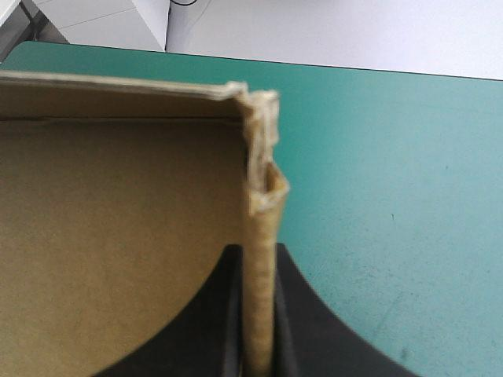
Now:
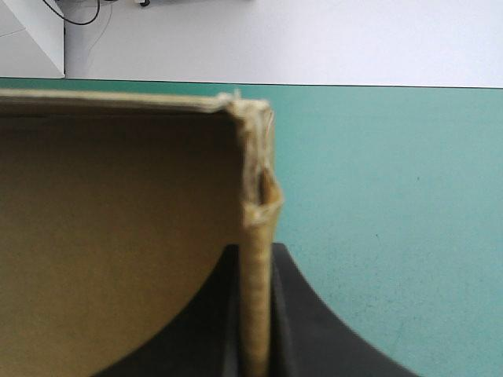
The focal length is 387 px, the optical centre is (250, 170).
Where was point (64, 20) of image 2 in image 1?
[170, 1]
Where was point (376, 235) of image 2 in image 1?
[392, 214]
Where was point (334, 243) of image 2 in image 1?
[350, 217]
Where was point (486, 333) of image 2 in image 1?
[480, 319]
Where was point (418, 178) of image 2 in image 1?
[446, 167]
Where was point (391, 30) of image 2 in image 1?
[496, 18]
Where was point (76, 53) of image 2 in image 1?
[177, 31]
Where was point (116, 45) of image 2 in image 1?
[213, 25]
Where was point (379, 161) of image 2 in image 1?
[410, 147]
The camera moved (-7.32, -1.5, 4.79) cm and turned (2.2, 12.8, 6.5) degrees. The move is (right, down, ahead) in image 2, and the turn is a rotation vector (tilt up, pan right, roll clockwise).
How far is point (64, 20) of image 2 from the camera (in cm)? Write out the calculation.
In image 1: (170, 1)
Lens distortion: small
With the camera's turn undone = (170, 1) rotated by (-2.2, -12.8, -6.5) degrees = (56, 21)
Disparity in x = 56 - 64 = -8 px, too small to triangulate
Depth by eye ~ 226.2 cm
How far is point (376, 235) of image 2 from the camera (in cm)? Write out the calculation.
In image 1: (392, 214)
Lens distortion: small
With the camera's turn undone = (392, 214) rotated by (-2.2, -12.8, -6.5) degrees = (305, 216)
Disparity in x = 305 - 376 = -71 px
Pixels from centre = 305 - 250 = 55 px
Depth = (focal length * move right - pixels from centre * move ahead) / disparity = (387 * (-7.32) - 55 * 4.79) / (-71) = (-2832.84 - 263.45) / (-71) = -3096.29 / (-71) = 43.6 cm
